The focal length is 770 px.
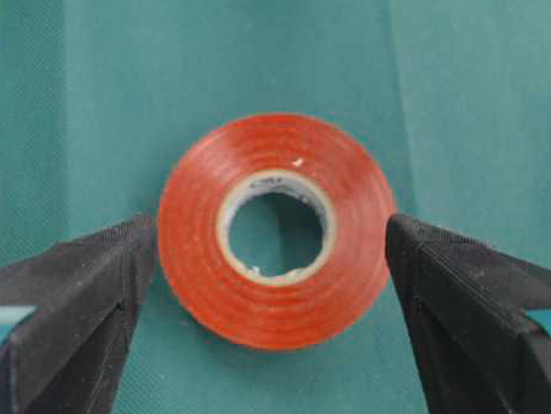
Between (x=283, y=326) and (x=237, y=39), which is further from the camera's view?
(x=237, y=39)

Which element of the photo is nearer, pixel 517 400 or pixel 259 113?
pixel 517 400

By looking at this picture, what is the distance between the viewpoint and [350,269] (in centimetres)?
23.2

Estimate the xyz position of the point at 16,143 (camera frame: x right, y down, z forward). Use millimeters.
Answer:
(-87, -21, 256)

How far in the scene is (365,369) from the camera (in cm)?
24.2

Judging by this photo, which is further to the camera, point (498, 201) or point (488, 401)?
point (498, 201)

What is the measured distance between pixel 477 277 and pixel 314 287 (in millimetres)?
117

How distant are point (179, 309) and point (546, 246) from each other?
12.1cm

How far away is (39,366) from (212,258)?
4.88 inches

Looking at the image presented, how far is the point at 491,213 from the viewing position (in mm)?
257

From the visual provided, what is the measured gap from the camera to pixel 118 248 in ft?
0.459

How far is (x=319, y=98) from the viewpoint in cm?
26.5

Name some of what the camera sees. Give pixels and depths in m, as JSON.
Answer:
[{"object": "red-orange tape", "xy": [275, 230], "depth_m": 0.252}]

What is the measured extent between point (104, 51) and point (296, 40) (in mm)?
67

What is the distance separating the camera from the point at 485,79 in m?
0.269

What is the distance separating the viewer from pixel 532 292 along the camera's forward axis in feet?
0.355

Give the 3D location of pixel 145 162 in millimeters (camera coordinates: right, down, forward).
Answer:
(-43, -15, 257)

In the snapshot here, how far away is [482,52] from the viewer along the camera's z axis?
271 millimetres
